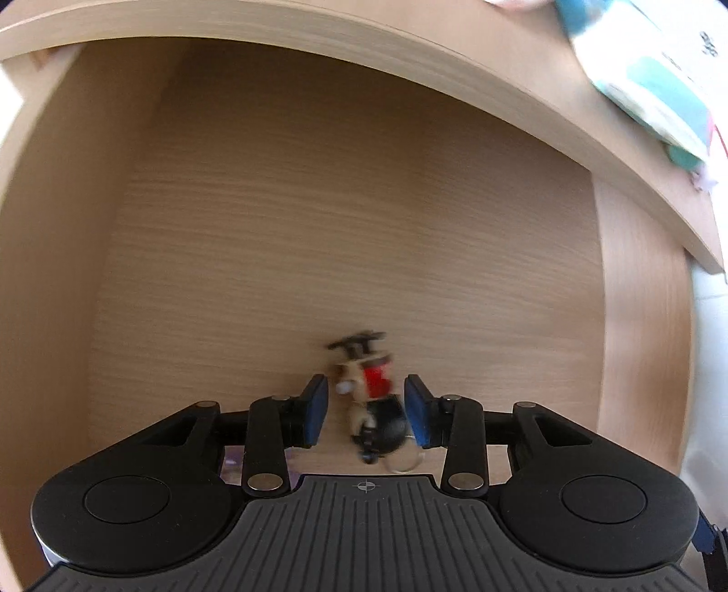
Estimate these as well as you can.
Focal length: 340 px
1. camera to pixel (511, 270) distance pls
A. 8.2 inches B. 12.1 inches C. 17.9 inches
A.
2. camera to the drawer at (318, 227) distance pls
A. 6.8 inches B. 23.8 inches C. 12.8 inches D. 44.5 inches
A.
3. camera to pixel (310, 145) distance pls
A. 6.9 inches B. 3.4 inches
A.
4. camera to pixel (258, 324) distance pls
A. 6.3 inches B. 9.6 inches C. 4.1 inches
A.
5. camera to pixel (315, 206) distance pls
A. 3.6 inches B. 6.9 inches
B.
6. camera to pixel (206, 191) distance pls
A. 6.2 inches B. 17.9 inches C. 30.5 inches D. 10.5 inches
A.
